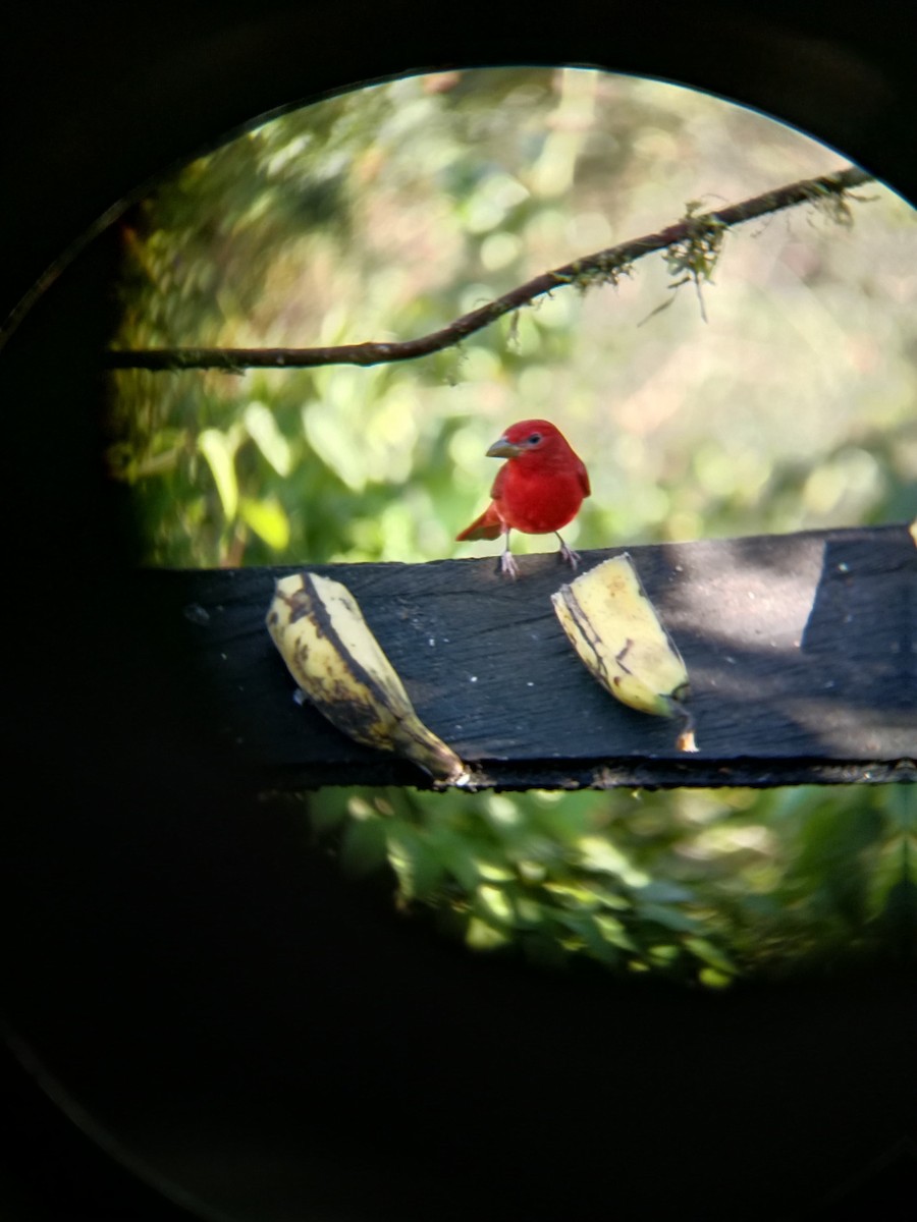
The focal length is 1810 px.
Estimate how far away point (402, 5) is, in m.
1.00
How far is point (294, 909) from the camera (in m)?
1.15
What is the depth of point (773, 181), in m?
1.15
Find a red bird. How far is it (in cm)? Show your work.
Position in the image: (532, 489)
Opposite edges: (503, 572), (552, 426)
Size in pixels = √((552 - 503)² + (572 - 426)²) = 154 px
Real size ≈ 10.9 cm
Distance = focal length × real size / size in pixels = 1810 × 10.9 / 154 = 128.1 cm
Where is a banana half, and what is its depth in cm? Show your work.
Position in the image: (353, 673)
Opposite edges: (276, 582), (447, 783)
Size in pixels = √((447 - 276)² + (783 - 582)²) = 264 px
Real size ≈ 16.5 cm
Distance = focal length × real size / size in pixels = 1810 × 16.5 / 264 = 113.1 cm
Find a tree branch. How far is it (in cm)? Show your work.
Position in the image: (587, 269)
Opposite edges: (110, 367), (868, 177)
Size in pixels = √((868 - 110)² + (367 - 177)²) = 781 px
Real size ≈ 51.0 cm
Distance = focal length × real size / size in pixels = 1810 × 51.0 / 781 = 118.2 cm
